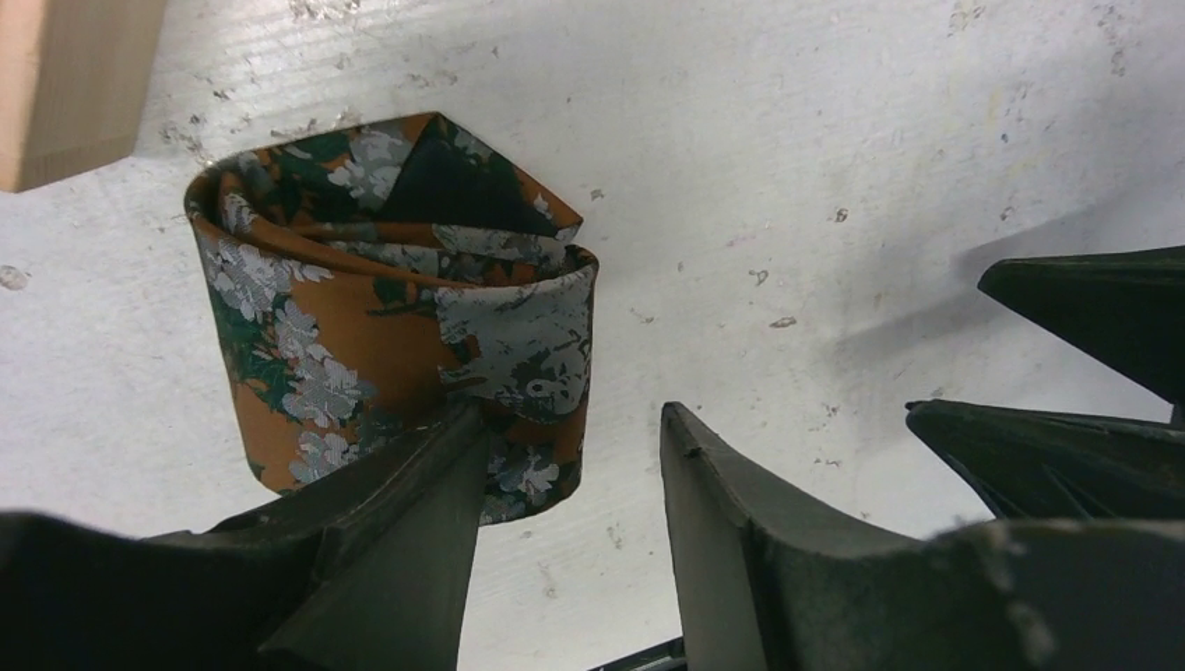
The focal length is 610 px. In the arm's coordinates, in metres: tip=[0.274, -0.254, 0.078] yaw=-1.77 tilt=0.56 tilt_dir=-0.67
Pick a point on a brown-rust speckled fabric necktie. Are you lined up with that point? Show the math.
Brown-rust speckled fabric necktie: pixel (401, 278)
Going straight down, the gripper lands at: (564, 404)
Error right in the image ≈ -0.035 m
Error up in the image ≈ 0.038 m
Image right, in the arm's axes = (cos(yaw), sin(yaw)) = (cos(-1.77), sin(-1.77)) = (-0.198, -0.980)
Image up, in the arm's axes = (-sin(yaw), cos(yaw)) = (0.980, -0.198)
Move = error right × image right + error up × image up = -0.035 × (-0.198, -0.980) + 0.038 × (0.980, -0.198) = (0.044, 0.027) m
Goal = tip + move = (0.274, -0.254) + (0.044, 0.027) = (0.318, -0.227) m
Length of the move = √(0.044² + 0.027²) = 0.052 m
Lined up (within 0.02 m)? 0.052 ≥ 0.02, so no
